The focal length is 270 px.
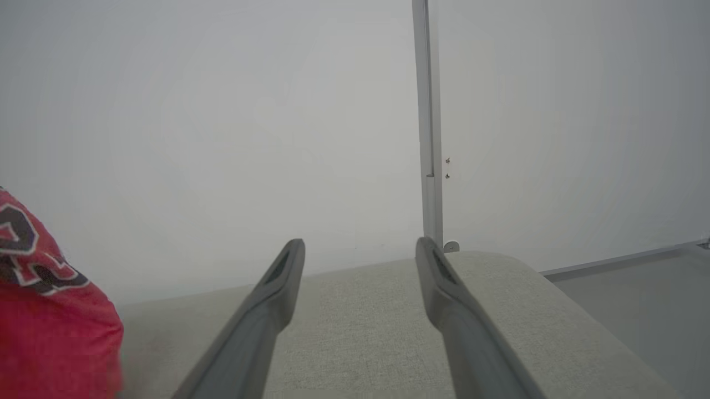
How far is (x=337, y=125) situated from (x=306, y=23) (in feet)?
0.65

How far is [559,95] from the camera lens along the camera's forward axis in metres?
0.67

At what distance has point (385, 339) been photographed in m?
0.33

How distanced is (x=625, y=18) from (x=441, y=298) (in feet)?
3.21

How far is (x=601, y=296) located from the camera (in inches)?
31.08

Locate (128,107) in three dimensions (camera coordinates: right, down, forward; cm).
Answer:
(-42.3, -17.2, 50.4)

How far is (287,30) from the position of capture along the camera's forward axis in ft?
1.68

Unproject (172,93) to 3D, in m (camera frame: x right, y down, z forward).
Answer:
(-0.342, -0.198, 0.511)

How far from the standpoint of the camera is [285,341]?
1.127 feet

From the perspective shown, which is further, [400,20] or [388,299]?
[400,20]

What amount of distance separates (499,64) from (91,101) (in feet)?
2.77

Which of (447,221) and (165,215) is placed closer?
(165,215)

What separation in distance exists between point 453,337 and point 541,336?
1.087ft

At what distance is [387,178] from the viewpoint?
0.63 metres

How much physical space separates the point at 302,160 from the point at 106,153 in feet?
1.23

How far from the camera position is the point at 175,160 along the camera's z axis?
0.55m

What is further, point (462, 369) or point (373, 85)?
point (373, 85)

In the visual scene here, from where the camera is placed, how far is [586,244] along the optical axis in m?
0.81

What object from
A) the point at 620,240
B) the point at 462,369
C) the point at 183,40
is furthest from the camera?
the point at 620,240

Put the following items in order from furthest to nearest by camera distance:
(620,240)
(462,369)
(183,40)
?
(620,240), (183,40), (462,369)

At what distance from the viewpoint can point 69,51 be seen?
0.46m

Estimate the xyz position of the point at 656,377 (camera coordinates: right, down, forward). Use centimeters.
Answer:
(29.4, 17.4, 24.7)

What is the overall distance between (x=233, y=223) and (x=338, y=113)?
0.33 m
